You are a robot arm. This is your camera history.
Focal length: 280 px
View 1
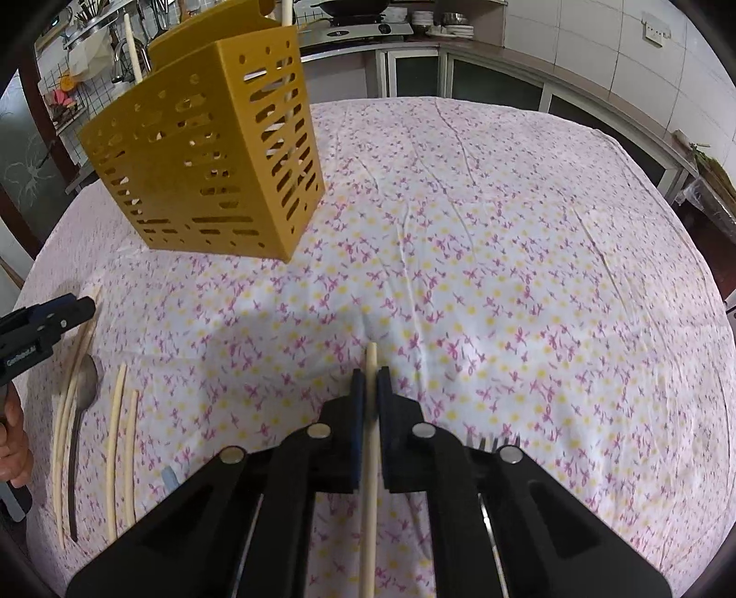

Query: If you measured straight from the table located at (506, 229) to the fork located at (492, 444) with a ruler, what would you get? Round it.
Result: 13 cm
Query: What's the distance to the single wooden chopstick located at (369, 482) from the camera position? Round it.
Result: 10 cm
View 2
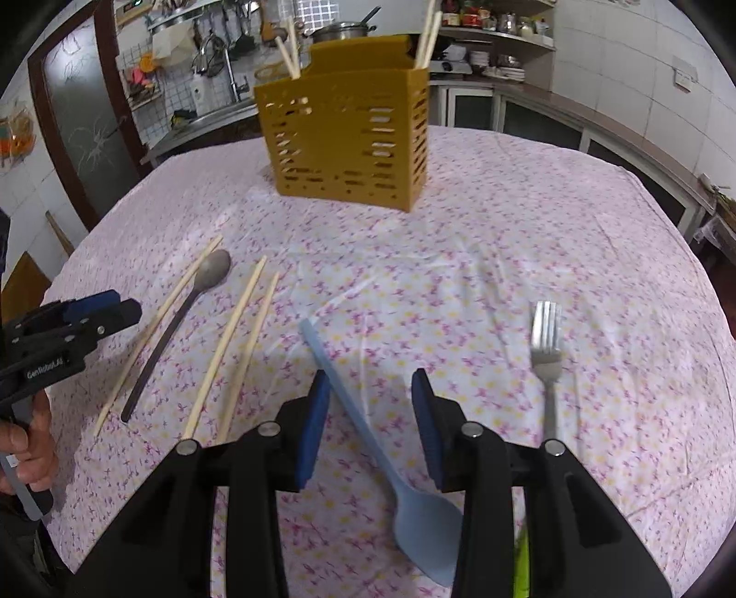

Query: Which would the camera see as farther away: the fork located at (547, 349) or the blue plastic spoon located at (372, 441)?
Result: the fork
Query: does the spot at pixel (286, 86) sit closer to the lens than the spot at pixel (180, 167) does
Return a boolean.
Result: true
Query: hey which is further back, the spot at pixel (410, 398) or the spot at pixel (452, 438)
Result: the spot at pixel (410, 398)
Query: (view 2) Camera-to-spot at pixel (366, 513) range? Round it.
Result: 11 cm
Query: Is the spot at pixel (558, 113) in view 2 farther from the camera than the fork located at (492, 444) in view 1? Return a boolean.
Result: true
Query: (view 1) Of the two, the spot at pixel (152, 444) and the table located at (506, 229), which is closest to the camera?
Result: the spot at pixel (152, 444)
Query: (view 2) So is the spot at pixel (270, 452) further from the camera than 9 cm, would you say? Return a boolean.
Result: false
